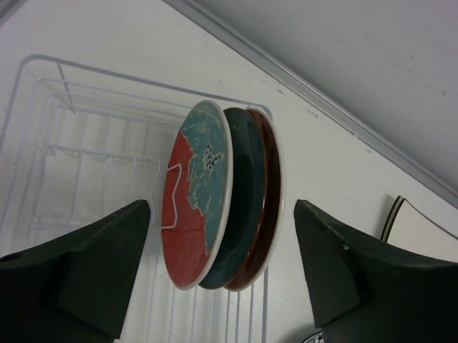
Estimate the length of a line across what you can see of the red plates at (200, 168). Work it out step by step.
Actual size ≈ 19.3 cm
Opposite edges: (182, 289), (211, 102)
Size in pixels = √((211 - 182)² + (289 - 102)²) = 189 px
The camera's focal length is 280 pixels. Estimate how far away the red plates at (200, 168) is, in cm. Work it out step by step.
Depth = focal length · actual size / size in pixels = 280 · 19.3 / 189 = 28.6 cm
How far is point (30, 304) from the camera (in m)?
0.063
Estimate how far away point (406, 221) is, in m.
0.546
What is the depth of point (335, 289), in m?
0.093
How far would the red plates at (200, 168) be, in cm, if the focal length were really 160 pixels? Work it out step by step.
Depth = focal length · actual size / size in pixels = 160 · 19.3 / 189 = 16.3 cm
